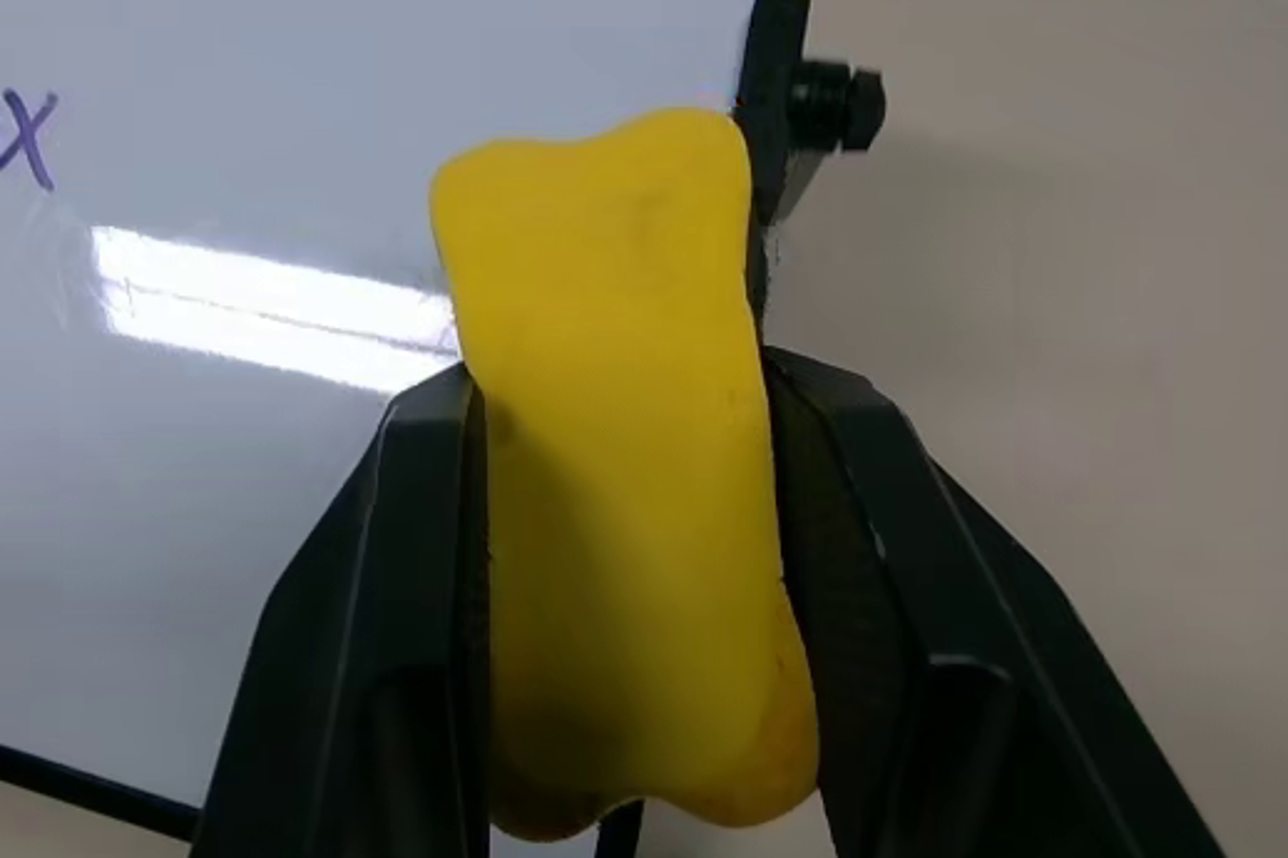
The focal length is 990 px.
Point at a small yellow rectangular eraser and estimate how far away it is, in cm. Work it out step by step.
Location: (622, 456)
Endpoints: (590, 141), (659, 799)
Apparent span = √((659 − 590)² + (799 − 141)²) = 662 px
Physical span ≈ 6.2 cm
Distance from the camera = focal length × physical span / apparent span = 990 × 6.2 / 662 = 9.3 cm
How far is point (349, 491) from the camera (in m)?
0.076
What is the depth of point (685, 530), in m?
0.085
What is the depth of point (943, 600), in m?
0.065
